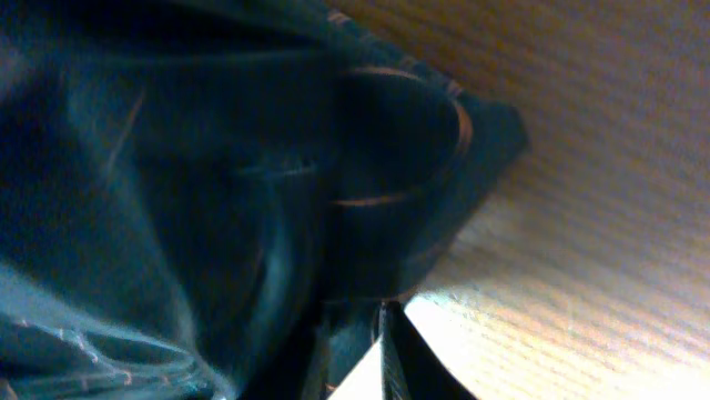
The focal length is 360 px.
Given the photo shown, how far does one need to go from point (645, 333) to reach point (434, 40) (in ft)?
0.284

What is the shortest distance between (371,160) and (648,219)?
0.061 meters

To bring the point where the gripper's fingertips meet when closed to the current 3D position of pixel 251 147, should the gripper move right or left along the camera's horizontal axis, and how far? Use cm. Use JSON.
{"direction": "left", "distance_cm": 2.3}

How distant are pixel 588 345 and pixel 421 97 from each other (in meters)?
0.077

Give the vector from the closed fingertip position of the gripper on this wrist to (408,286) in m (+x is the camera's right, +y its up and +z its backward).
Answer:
(0.016, 0.011, -0.004)

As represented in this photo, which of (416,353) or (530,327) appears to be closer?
(416,353)

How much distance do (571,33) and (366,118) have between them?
4.2 cm

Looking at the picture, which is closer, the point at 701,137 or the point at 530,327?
the point at 701,137

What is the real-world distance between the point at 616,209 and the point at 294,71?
76mm

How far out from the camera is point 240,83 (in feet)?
0.258

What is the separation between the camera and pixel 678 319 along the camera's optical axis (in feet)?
0.274

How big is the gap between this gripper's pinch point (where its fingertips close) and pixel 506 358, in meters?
0.046

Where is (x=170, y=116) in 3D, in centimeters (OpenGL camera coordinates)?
(-4.1, 1.9, -8.2)

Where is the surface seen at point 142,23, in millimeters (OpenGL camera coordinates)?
(-47, 39, -79)

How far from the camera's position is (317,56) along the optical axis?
0.256 ft

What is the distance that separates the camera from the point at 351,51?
7.7cm

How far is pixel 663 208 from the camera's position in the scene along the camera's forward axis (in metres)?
0.074

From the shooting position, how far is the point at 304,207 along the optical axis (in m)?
0.085

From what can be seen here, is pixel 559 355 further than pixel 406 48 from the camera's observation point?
Yes

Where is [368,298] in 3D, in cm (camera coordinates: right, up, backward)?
(0.5, -2.7, -9.9)

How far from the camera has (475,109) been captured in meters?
0.076

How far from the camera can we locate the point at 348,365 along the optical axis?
104mm

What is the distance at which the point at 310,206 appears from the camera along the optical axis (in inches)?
3.37

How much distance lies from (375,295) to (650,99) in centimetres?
7.4
